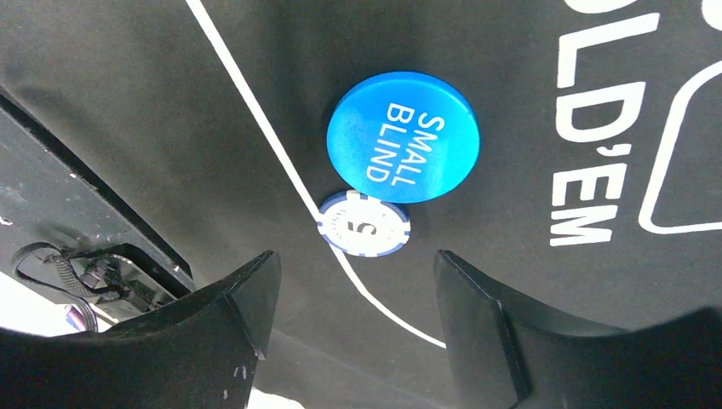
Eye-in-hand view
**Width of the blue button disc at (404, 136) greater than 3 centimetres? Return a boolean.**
True

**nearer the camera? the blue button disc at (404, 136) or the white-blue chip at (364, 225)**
blue button disc

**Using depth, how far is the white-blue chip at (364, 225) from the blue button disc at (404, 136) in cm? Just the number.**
5.1

